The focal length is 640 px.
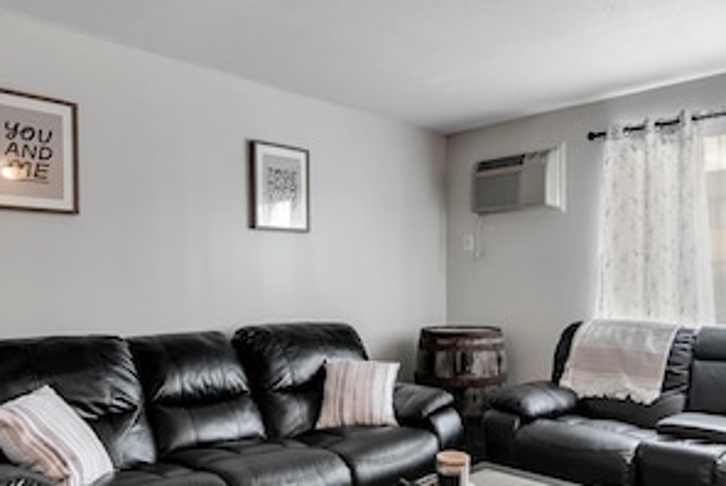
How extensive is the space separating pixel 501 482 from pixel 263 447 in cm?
107

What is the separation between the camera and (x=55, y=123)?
9.96 ft

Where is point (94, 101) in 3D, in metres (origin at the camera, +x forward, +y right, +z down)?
(3.18, -1.25, -0.64)

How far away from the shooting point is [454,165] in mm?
4914

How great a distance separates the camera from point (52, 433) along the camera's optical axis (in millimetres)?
2283

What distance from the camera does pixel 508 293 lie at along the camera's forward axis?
4453mm

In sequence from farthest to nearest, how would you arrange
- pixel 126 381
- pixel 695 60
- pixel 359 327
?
pixel 359 327, pixel 695 60, pixel 126 381

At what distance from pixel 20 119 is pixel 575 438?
2.87m

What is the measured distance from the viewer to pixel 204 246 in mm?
3529

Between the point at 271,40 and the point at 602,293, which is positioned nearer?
the point at 271,40

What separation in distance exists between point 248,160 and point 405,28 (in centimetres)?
123

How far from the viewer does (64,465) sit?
2230 millimetres

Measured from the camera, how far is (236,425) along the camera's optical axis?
3001 mm

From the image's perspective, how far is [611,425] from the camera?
3.05 m

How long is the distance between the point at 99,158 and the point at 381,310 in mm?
2034

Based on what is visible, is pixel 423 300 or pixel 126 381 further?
pixel 423 300

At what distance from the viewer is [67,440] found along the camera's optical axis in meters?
2.29

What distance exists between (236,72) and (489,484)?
2561mm

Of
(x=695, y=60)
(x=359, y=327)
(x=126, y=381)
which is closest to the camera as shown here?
(x=126, y=381)

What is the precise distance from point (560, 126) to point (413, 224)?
1208 millimetres

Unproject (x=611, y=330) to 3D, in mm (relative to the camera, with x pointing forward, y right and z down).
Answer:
(3550, 1431, 508)

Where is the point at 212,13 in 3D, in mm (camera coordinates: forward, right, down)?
(2898, -634, -963)

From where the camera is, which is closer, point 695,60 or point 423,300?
point 695,60
